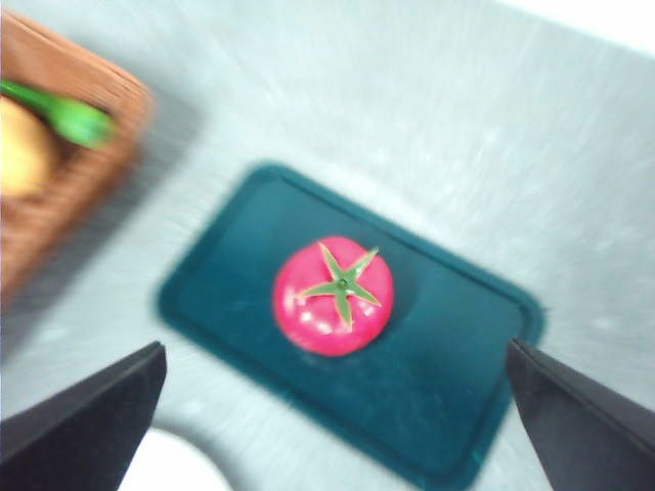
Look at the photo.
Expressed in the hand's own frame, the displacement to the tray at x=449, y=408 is 8.0 centimeters to the right, 15.4 centimeters down and 15.7 centimeters forward.
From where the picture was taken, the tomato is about 29.3 centimeters away.
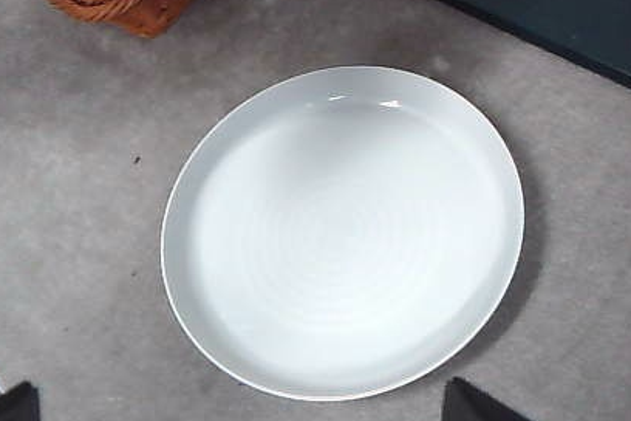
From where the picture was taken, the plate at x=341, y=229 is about 36.6 centimeters away.
